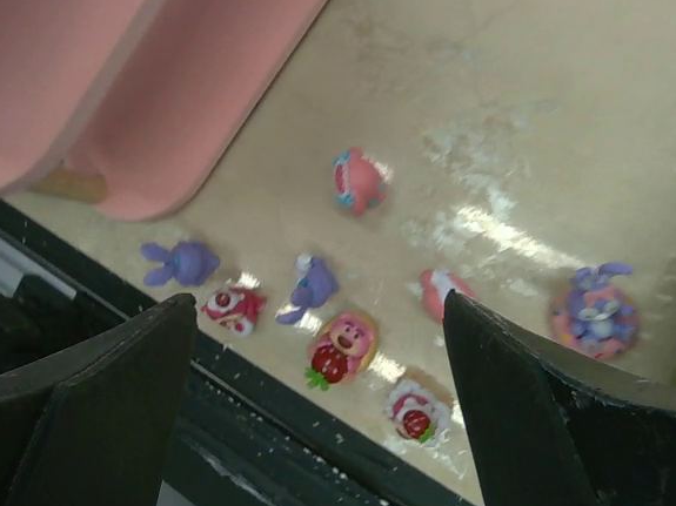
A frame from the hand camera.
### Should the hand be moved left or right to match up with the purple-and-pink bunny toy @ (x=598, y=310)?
right

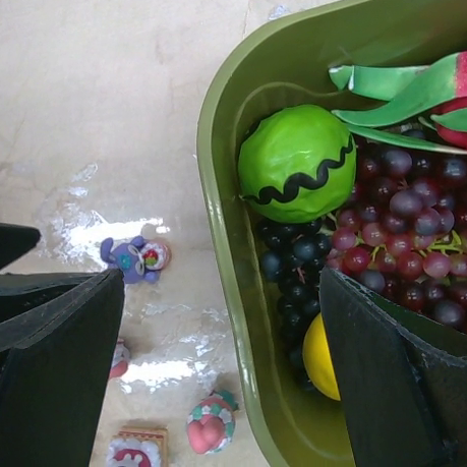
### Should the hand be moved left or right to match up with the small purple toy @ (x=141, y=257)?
left

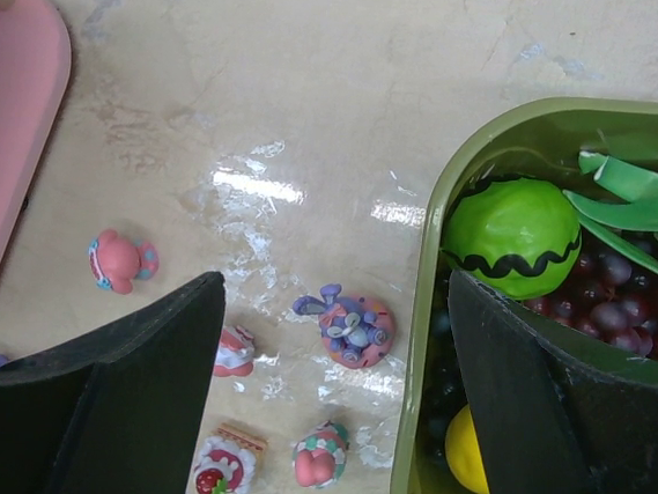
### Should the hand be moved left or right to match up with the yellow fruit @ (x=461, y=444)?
right

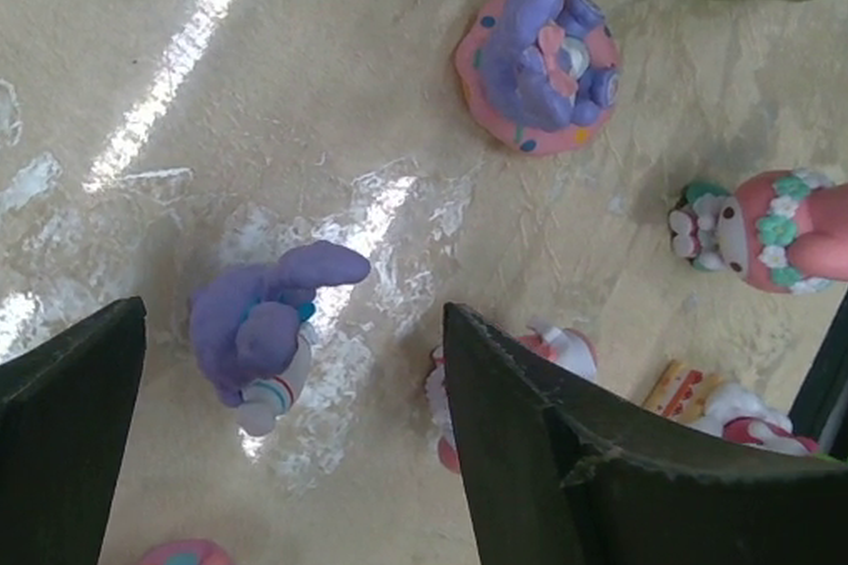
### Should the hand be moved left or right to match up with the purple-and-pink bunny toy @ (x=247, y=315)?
left

